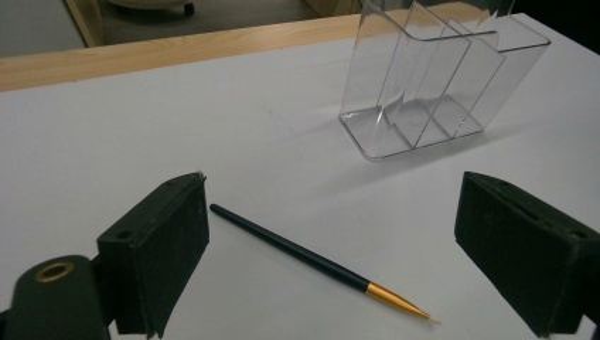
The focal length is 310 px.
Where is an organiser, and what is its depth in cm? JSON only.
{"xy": [446, 54], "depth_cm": 18.3}
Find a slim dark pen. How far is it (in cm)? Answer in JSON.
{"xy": [327, 267], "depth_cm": 18.1}
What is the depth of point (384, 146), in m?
0.236
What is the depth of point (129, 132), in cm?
24.3
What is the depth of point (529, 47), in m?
0.210
